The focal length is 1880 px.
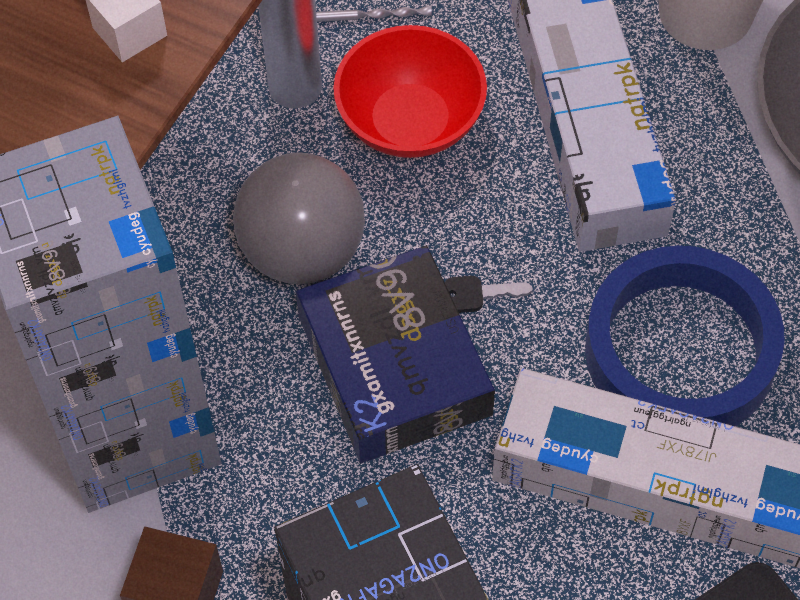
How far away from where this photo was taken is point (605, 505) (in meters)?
0.90

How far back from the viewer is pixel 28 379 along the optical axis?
0.95m

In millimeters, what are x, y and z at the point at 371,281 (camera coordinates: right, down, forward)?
(-14, -9, 938)

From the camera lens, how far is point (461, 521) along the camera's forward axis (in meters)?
0.91

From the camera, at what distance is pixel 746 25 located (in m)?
1.03

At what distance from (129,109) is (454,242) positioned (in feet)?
0.69

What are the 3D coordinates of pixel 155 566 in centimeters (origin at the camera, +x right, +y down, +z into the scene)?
(-11.2, 12.2, 86.1)

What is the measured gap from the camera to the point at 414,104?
102.1 cm

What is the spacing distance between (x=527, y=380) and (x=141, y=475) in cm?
19.1

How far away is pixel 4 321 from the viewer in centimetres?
96.5

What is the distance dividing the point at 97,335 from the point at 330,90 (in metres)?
0.30

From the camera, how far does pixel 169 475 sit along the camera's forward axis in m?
0.91

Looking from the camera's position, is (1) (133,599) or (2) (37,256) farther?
(1) (133,599)

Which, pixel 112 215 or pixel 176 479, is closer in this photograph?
pixel 112 215

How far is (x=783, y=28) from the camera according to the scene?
1.00 m

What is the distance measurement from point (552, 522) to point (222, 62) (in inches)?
12.75
